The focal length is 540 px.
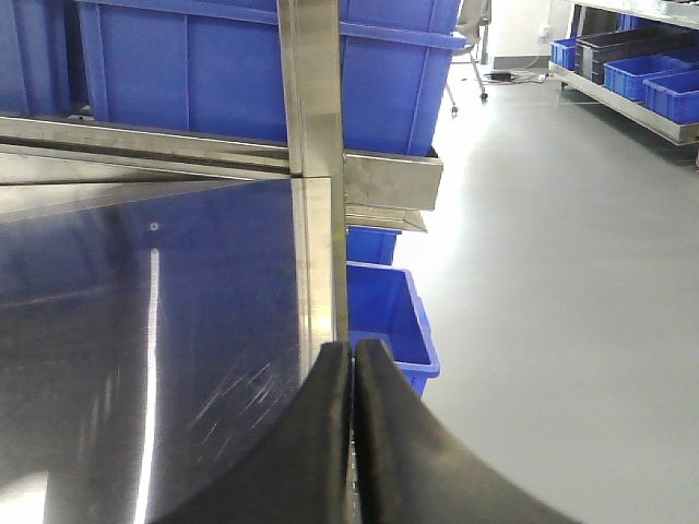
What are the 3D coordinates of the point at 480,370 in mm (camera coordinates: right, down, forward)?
(349, 334, 1444)

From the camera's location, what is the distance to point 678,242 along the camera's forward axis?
208.4 cm

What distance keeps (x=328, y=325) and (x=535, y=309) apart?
145.1 cm

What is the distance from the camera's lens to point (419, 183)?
0.699m

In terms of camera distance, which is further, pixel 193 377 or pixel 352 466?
pixel 193 377

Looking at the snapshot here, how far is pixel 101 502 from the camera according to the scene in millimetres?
260

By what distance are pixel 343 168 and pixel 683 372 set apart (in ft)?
4.186

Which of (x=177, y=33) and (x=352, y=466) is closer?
(x=352, y=466)

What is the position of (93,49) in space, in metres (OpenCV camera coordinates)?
(-0.310, -0.238, 0.662)

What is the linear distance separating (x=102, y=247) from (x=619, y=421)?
4.101ft

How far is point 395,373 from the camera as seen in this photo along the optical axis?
0.328 feet

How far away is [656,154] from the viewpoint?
9.756 feet

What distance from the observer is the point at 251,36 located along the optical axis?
647 millimetres

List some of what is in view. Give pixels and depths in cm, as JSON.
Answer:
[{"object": "smaller blue bin", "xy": [387, 310], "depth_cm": 124.7}]

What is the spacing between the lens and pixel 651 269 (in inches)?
75.17

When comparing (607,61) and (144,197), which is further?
(607,61)

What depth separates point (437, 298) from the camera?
1750 millimetres

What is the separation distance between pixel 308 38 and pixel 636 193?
2.375m
